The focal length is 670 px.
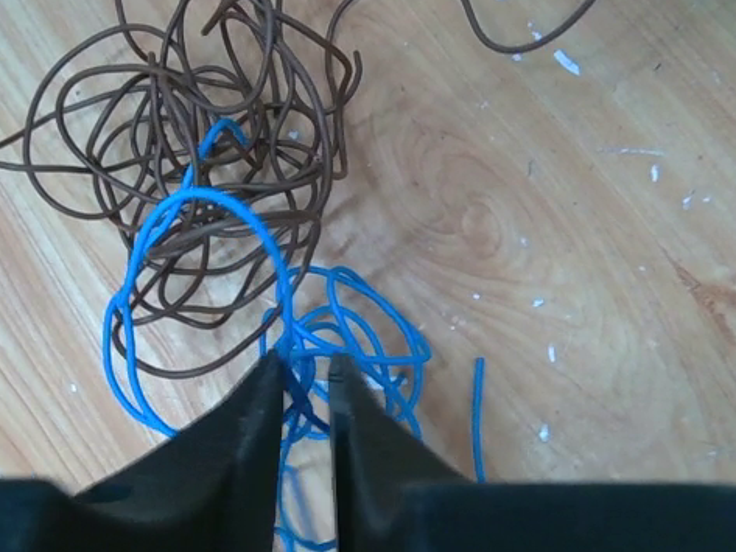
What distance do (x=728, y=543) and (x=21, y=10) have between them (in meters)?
0.246

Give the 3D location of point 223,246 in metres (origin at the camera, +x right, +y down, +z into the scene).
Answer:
(-0.043, -0.009, 0.197)

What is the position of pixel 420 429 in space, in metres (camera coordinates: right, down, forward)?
(0.014, 0.042, 0.185)

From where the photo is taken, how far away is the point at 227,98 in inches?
7.86

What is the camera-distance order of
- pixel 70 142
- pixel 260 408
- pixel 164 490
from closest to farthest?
pixel 164 490, pixel 260 408, pixel 70 142

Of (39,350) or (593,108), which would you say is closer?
(593,108)

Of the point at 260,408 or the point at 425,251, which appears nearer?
the point at 260,408

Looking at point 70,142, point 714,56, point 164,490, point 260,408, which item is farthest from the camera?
point 70,142

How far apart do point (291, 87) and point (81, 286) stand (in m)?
0.089

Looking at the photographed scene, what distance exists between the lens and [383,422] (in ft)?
0.336

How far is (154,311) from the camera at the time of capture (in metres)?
0.190

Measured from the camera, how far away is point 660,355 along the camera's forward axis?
176 millimetres

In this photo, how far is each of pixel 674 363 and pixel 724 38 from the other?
86mm

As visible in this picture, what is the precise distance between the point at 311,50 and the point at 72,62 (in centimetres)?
8.0

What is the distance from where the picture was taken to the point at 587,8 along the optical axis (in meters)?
0.185

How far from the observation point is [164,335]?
0.651ft

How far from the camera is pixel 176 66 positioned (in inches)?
8.00

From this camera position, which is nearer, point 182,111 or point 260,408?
point 260,408

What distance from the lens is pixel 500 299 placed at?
184mm

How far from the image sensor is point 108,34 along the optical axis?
20.7cm

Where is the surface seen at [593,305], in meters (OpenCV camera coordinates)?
(0.060, 0.008, 0.180)

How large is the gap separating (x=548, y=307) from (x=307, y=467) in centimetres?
8.0

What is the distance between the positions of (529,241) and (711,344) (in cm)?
5.2
